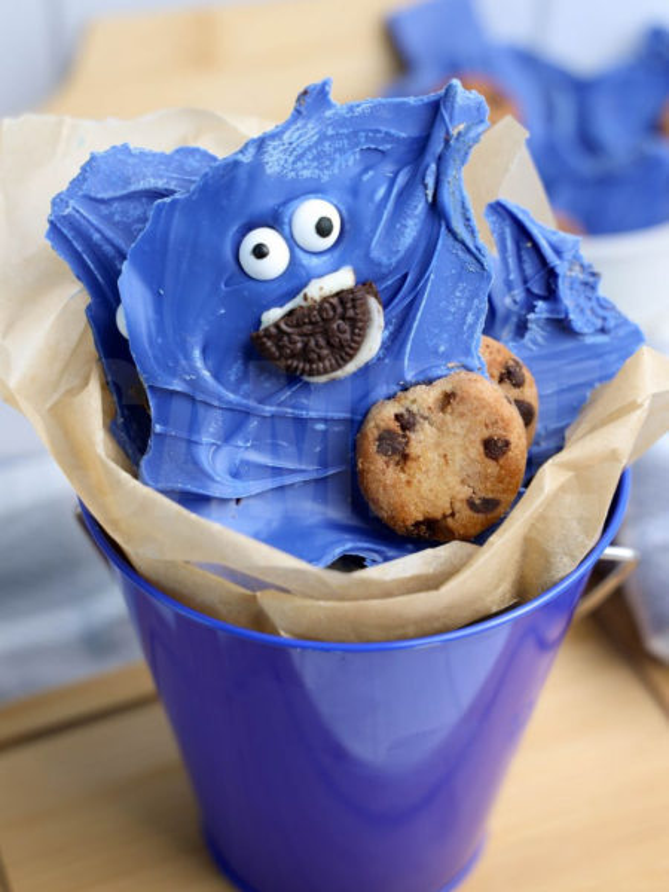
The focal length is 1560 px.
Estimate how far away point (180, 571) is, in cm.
32.3
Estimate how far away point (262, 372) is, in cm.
33.7
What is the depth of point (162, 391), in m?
0.33
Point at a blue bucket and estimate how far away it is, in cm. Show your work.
Position in the image: (351, 736)
Edges: (182, 750), (529, 714)
Size in pixels = √((529 - 182)² + (750 - 714)²) = 349 px
True size ≈ 7.8 cm
Depth = focal length × true size / size in pixels = 1560 × 7.8 / 349 = 34.9 cm
